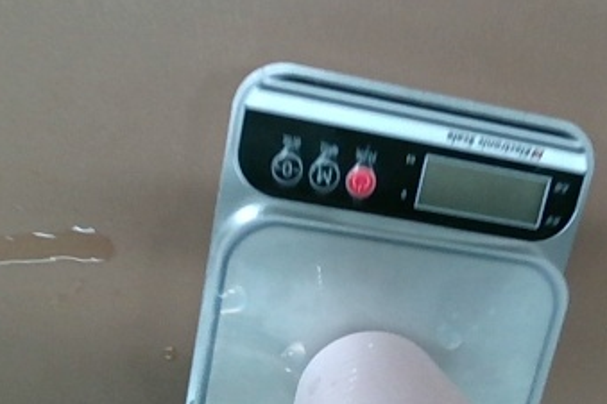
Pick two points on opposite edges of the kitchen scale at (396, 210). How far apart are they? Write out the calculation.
Physical size ≈ 14.0 cm
Opposite edges: (204, 294), (551, 358)
Size in pixels = √((551 − 204)² + (358 − 294)²) = 353 px
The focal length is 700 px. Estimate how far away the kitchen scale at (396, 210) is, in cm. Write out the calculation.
Depth = focal length × physical size ÷ size in pixels = 700 × 14.0 ÷ 353 = 27.8 cm
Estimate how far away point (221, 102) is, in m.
0.274
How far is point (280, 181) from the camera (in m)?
0.265
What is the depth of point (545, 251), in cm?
28.5
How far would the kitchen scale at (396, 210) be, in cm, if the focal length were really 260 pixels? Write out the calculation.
Depth = focal length × physical size ÷ size in pixels = 260 × 14.0 ÷ 353 = 10.3 cm
